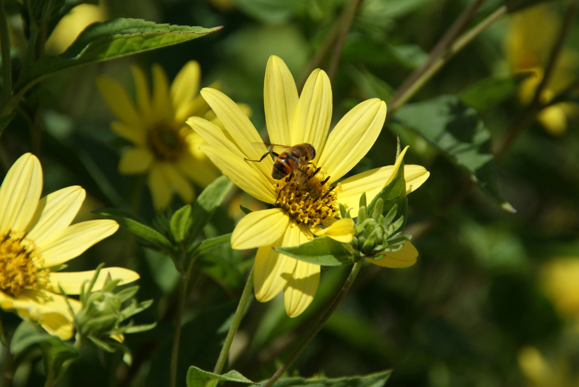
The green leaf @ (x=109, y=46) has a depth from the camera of 8 in.
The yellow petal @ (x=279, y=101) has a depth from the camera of 9 in.
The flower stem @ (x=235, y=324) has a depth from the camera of 8 in.
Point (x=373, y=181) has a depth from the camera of 9 in.
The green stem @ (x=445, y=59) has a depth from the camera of 10 in.
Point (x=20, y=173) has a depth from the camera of 8 in.
